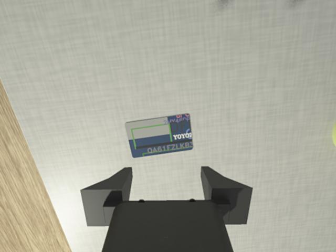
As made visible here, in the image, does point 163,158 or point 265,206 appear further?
point 265,206

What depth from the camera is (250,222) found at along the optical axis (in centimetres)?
36.8

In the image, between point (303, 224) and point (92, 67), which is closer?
point (92, 67)

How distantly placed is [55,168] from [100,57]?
0.565ft

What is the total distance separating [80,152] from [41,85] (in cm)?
9.8

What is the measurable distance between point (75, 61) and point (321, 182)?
0.392 metres

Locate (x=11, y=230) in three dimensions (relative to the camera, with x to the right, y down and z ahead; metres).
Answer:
(-0.818, 0.544, 1.150)

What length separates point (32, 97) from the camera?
0.272 meters

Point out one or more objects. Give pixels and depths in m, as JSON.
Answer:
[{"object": "card", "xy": [159, 135], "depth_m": 0.298}]

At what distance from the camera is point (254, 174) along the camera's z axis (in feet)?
1.085

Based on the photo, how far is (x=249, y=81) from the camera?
0.904 feet

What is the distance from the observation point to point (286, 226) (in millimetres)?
375

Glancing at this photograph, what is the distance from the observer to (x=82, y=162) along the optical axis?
31.0cm

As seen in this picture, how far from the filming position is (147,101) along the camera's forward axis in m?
0.280

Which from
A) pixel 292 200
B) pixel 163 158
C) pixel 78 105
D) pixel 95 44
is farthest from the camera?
pixel 292 200

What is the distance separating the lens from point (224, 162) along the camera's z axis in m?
0.321

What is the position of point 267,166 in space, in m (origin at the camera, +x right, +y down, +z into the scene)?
(0.146, 0.059, 0.326)

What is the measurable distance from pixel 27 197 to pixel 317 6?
50.50 inches
